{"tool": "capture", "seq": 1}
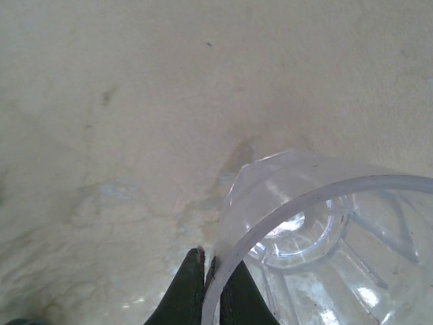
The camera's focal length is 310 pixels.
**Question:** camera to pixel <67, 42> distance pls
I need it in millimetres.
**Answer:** roughly 184 mm

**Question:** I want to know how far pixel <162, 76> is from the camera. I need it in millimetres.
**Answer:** roughly 182 mm

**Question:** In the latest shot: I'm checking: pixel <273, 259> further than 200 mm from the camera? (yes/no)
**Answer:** no

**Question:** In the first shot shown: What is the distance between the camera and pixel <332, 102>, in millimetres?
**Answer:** roughly 176 mm

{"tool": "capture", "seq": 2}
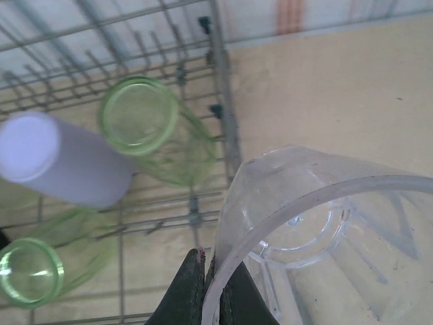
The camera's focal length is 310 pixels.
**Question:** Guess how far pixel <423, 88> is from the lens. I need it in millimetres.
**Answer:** roughly 384 mm

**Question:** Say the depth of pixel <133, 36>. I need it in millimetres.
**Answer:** roughly 453 mm

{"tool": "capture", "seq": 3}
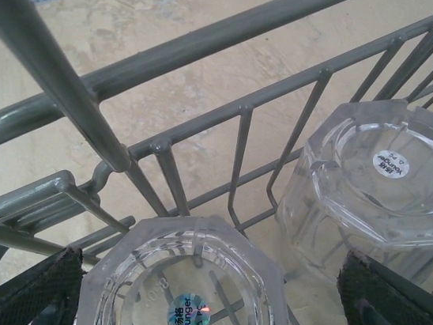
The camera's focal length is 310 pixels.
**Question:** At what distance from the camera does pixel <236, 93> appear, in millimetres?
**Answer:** roughly 290 mm

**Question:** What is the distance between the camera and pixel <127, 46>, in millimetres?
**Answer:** roughly 311 mm

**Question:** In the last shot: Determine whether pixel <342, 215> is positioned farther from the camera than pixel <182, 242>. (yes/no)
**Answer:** yes

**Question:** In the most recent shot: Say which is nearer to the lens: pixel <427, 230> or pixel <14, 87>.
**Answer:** pixel <427, 230>

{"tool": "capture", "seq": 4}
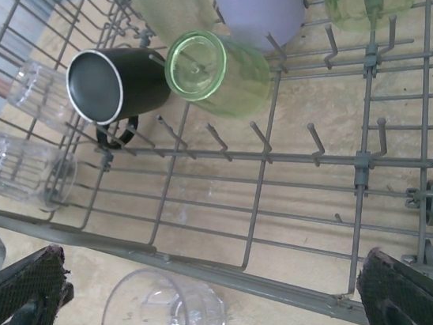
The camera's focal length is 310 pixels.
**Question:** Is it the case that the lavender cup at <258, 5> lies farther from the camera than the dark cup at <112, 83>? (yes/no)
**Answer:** no

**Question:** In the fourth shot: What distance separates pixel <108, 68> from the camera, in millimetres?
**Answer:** roughly 317 mm

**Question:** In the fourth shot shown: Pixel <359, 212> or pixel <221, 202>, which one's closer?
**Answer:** pixel <359, 212>

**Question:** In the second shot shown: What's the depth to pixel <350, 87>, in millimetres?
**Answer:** roughly 401 mm

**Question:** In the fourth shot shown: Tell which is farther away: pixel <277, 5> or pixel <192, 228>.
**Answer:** pixel <192, 228>

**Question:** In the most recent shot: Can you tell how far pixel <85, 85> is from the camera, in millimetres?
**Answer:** roughly 333 mm

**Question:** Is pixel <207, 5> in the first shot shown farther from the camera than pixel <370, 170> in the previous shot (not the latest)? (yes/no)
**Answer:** yes

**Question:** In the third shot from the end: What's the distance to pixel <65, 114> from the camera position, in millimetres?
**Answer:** roughly 465 mm

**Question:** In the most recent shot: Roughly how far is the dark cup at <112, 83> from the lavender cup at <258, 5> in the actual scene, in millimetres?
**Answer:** roughly 163 mm

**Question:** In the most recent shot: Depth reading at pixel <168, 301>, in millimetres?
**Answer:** roughly 331 mm

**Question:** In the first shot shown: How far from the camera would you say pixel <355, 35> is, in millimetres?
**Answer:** roughly 173 mm

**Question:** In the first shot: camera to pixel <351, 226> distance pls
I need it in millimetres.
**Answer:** roughly 155 mm

